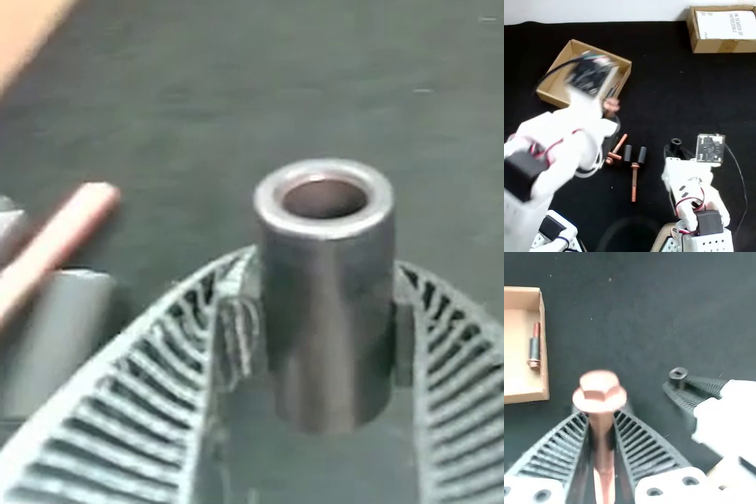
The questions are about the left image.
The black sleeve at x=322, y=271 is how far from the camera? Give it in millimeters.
roughly 106 mm
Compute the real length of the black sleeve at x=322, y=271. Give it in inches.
roughly 1.6 in
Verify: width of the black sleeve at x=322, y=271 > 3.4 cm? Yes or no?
no
